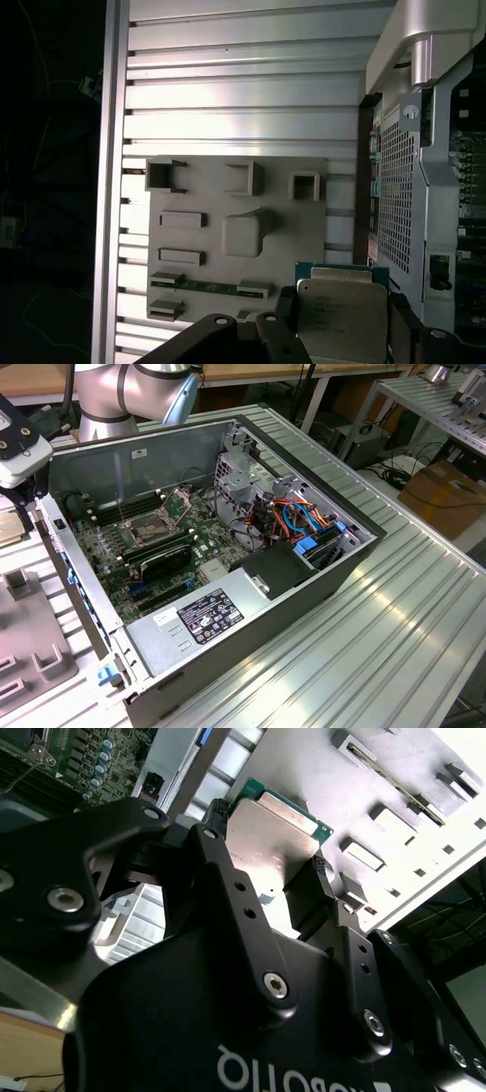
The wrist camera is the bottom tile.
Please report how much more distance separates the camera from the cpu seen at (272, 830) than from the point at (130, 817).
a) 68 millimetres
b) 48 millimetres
b)
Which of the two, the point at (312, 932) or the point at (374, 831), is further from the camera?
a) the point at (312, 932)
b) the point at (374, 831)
b)
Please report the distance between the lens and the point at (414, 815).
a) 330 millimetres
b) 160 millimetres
a)
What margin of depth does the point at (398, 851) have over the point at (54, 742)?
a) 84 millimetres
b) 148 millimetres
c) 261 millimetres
a)
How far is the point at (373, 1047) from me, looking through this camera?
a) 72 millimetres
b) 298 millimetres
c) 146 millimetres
a)
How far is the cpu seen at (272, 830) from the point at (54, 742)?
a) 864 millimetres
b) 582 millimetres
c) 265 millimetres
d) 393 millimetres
c)
